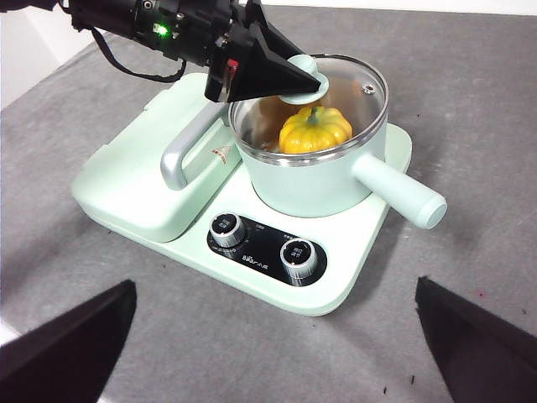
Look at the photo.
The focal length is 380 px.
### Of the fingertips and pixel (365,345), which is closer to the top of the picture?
the fingertips

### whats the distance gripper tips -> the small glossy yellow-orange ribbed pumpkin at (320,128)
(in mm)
298

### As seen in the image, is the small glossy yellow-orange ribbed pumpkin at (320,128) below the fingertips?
no

